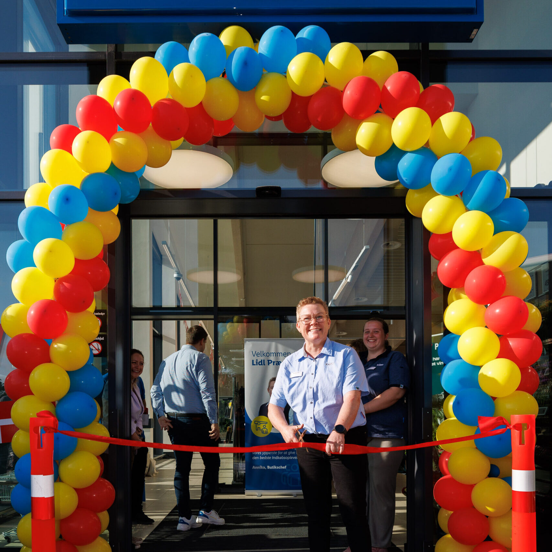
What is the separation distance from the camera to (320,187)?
3.96 metres

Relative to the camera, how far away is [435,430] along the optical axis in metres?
3.77

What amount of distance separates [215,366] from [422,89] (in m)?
4.45

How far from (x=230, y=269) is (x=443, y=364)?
3587mm

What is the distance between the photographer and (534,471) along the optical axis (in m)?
2.61

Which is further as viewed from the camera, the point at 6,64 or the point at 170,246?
the point at 170,246

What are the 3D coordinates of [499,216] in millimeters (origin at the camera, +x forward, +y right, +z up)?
(3137, 1294, 342)

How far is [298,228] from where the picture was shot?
7000 mm

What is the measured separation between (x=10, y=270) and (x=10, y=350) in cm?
112

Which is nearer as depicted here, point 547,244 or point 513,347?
point 513,347

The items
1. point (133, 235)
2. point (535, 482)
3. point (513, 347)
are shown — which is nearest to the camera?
point (513, 347)

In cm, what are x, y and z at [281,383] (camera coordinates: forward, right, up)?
(334, 3, -66)

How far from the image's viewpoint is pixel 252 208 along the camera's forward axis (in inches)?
157

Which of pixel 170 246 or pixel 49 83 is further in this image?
pixel 170 246

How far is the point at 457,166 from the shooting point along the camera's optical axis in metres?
3.02

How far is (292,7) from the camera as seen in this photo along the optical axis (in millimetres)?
3564

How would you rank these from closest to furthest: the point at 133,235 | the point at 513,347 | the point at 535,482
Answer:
the point at 513,347 → the point at 535,482 → the point at 133,235

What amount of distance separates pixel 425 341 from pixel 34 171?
10.1 ft

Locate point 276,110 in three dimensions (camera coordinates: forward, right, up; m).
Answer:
(3.23, 0.00, 0.99)

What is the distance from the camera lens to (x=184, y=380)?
4809mm

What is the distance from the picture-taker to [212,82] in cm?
317

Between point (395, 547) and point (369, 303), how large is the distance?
9.68 ft

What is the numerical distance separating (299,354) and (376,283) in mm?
3415
